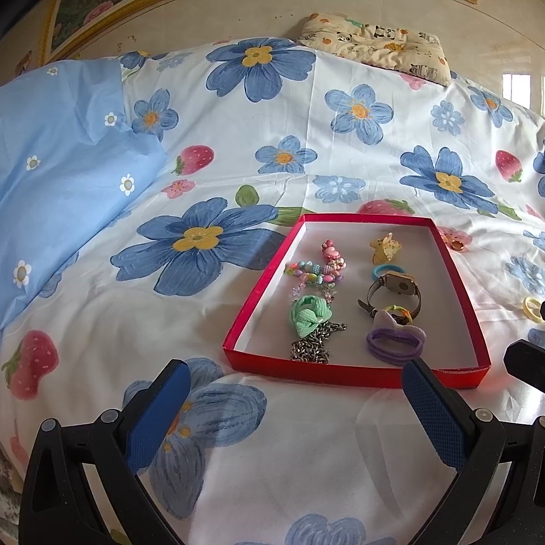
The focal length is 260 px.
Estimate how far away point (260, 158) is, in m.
0.575
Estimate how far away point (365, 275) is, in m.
0.308
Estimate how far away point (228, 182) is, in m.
0.535
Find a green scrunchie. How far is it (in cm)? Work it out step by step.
Position in the image: (307, 318)
Edge pixels: (292, 325), (326, 301)
Size in pixels = √((326 - 292)² + (325 - 301)²) = 42 px
True size ≈ 3.9 cm
Distance from the camera = focal length · true size / size in pixels = 260 · 3.9 / 42 = 24.1 cm
